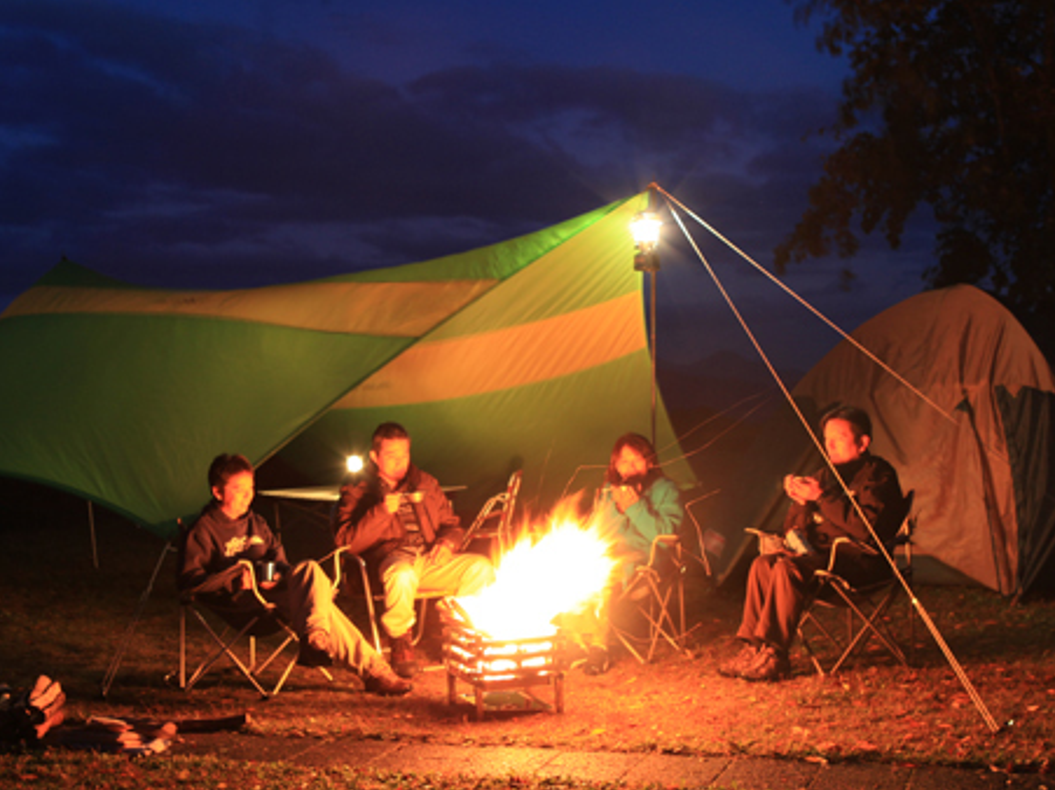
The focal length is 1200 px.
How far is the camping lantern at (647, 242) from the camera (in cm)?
590.2
